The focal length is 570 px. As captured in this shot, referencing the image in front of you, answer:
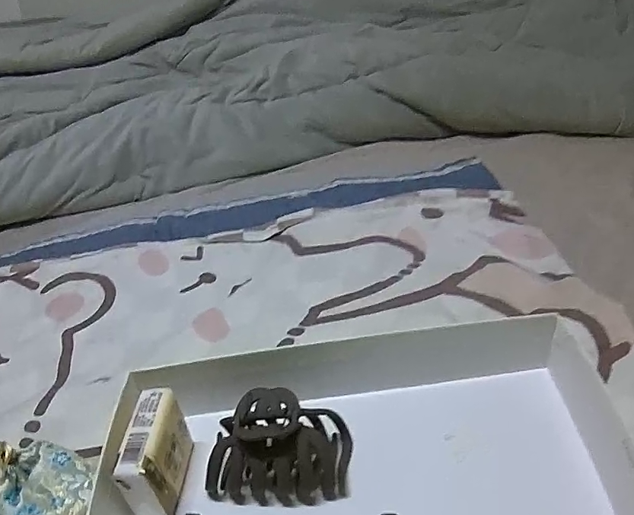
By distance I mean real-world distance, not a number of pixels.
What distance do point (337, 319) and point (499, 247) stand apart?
0.181m

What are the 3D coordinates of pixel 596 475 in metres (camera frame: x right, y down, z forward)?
(0.183, 0.131, 0.315)

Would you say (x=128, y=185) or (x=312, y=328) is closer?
(x=312, y=328)

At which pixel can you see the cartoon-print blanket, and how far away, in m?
[71,314], 0.522 m

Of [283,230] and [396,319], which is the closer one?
[396,319]

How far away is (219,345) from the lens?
46.9 centimetres

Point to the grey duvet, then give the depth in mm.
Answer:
(253, 86), 801 mm

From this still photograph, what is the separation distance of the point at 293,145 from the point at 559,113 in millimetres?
410

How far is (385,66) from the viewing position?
80.8cm

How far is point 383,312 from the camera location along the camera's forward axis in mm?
477

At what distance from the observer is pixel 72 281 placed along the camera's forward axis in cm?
56.8

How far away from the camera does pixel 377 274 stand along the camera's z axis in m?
0.526

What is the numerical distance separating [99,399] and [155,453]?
13.6 centimetres

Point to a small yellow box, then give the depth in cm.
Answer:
(155, 457), 31.4 cm

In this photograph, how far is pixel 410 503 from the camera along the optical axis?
0.318m

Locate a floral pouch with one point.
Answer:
(39,500)

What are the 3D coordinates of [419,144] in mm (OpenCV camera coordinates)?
(148, -168, 811)

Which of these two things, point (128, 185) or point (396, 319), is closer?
point (396, 319)

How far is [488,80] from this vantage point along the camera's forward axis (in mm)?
807

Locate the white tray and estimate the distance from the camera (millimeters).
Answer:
(617,444), 296 millimeters

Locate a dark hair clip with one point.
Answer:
[280,457]

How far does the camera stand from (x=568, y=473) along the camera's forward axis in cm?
32.1

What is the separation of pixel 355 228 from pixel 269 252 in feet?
0.304
